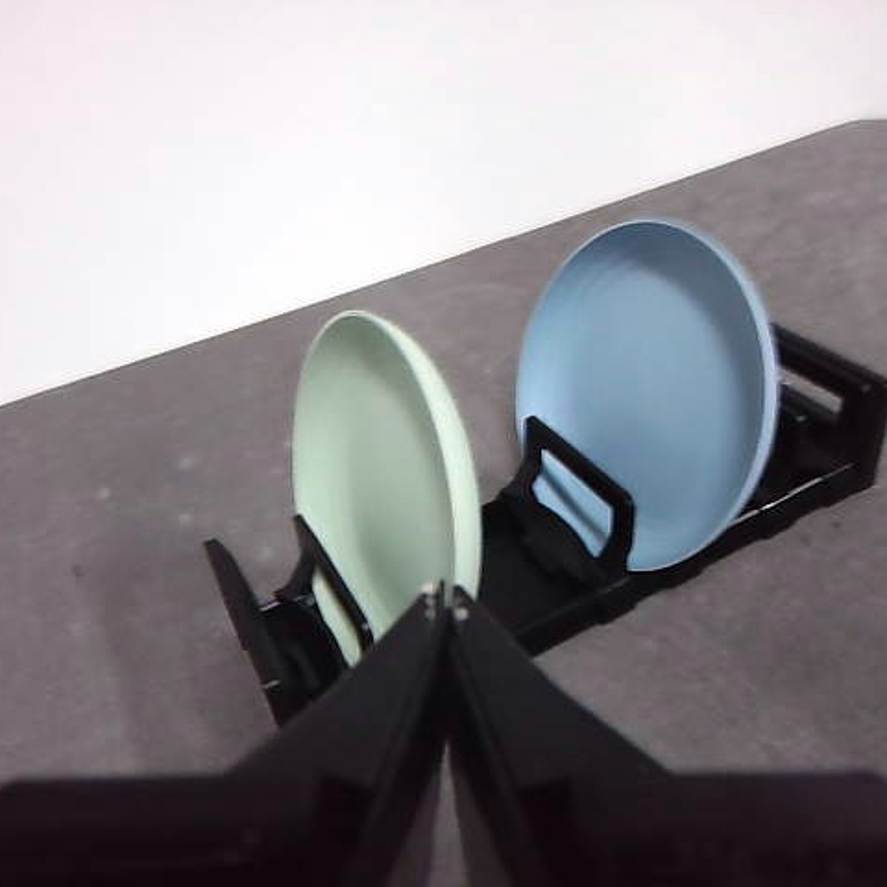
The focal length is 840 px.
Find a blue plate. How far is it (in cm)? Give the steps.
Position in the image: (649, 368)
Endpoints: (562, 266), (750, 495)
Apparent span = √((750 − 562)² + (495 − 266)²) = 296 px
Real span ≈ 17.7 cm
Distance = focal length × real span / apparent span = 840 × 17.7 / 296 = 50.2 cm
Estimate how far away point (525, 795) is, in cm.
7.1
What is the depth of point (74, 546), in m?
0.593
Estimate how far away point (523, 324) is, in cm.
76.1
